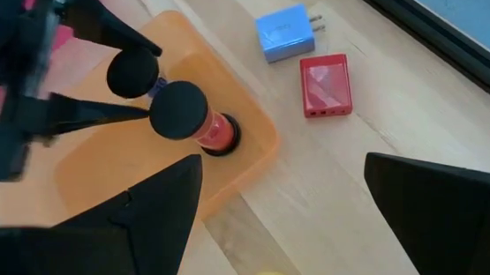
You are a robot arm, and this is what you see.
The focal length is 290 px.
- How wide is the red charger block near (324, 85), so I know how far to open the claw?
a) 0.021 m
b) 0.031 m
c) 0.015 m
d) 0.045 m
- d
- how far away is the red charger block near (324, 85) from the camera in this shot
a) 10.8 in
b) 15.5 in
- a
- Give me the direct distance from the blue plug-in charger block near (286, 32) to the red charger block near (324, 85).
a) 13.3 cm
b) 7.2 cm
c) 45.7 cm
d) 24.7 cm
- b
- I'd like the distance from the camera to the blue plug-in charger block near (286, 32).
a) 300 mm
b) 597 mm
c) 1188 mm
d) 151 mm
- a
